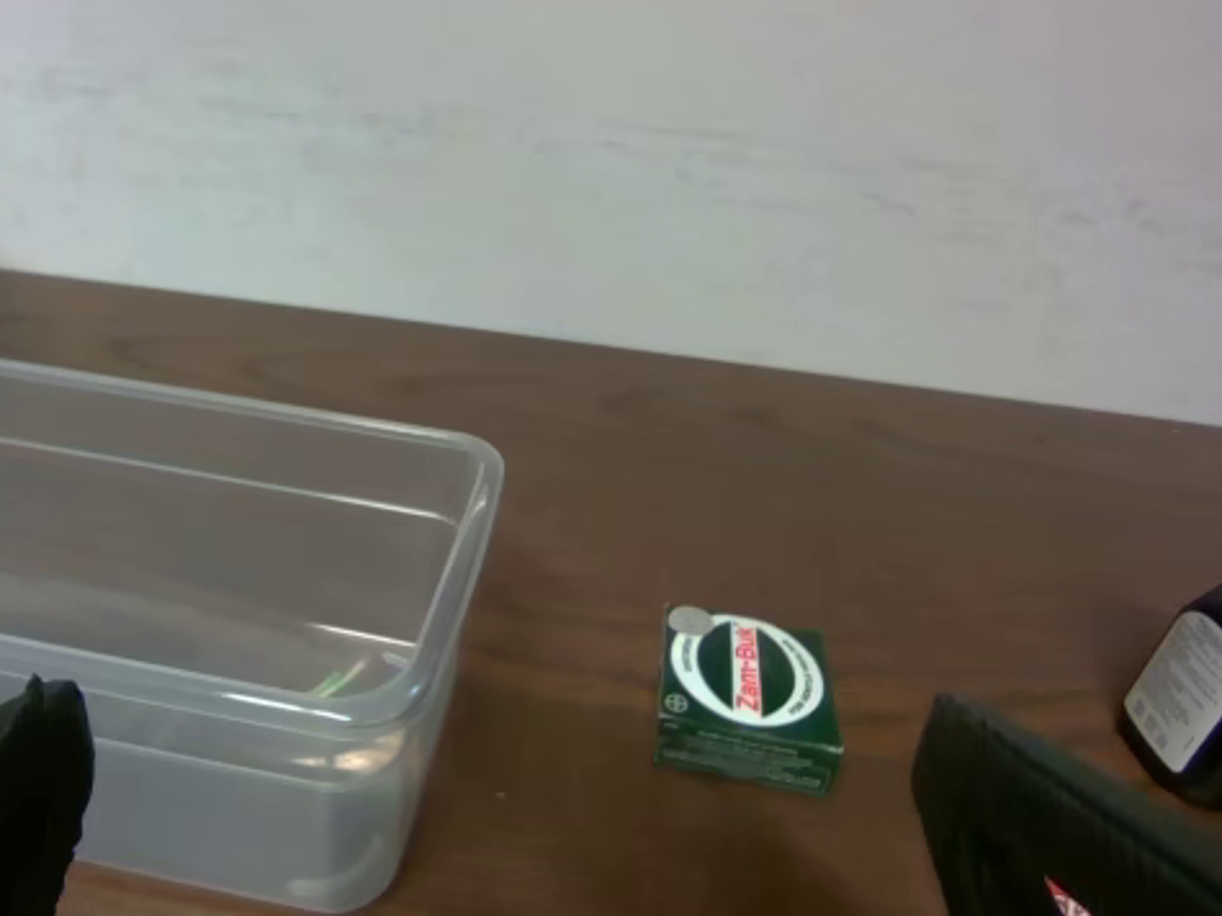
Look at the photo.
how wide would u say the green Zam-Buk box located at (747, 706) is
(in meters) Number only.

0.060

